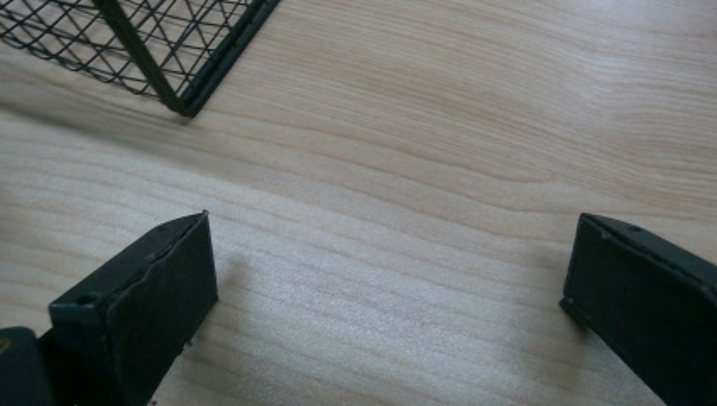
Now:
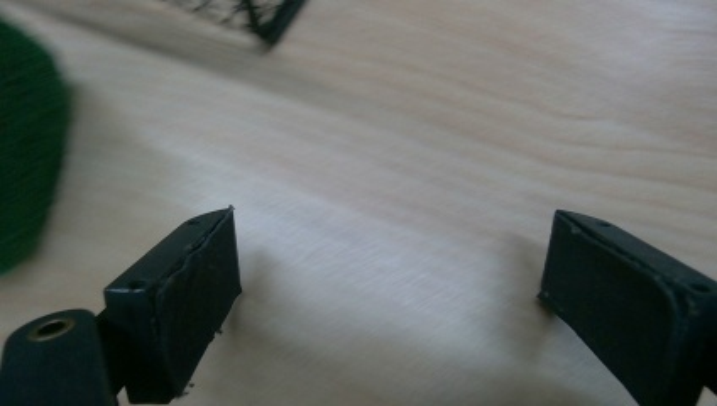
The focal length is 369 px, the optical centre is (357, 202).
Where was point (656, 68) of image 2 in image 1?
[601, 123]
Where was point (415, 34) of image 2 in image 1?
[347, 97]
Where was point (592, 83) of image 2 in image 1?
[536, 141]
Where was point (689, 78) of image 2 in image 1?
[634, 132]
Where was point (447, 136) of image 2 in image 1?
[382, 208]
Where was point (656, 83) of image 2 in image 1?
[602, 139]
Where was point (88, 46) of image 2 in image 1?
out of view
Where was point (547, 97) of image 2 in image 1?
[489, 158]
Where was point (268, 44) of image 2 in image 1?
[189, 113]
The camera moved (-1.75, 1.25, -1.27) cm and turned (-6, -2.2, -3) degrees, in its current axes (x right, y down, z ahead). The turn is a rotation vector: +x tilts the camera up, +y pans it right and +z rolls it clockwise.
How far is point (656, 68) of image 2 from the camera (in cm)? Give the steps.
In image 1: (601, 123)
Lens distortion: small
With the camera's turn undone = (601, 123) rotated by (6, 2.2, 3) degrees = (634, 93)
Disparity in y = 93 - 68 = 25 px
Pixels from centre = 93 - 202 = -109 px
Depth = (focal length × move down - pixels from centre × move ahead) / disparity = (369 × 1.25 - (-109) × (-1.27)) / 25 = (461.25 - 138.43) / 25 = 322.82 / 25 = 12.9 cm
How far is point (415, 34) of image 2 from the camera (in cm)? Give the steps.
In image 1: (347, 97)
Lens distortion: small
With the camera's turn undone = (347, 97) rotated by (6, 2.2, 3) degrees = (368, 54)
Disparity in x = 368 - 415 = -47 px
Pixels from centre = 368 - 357 = 11 px
Depth = (focal length × move right - pixels from centre × move ahead) / disparity = (369 × (-1.75) - 11 × (-1.27)) / (-47) = (-645.75 - (-13.97)) / (-47) = -631.78 / (-47) = 13.4 cm
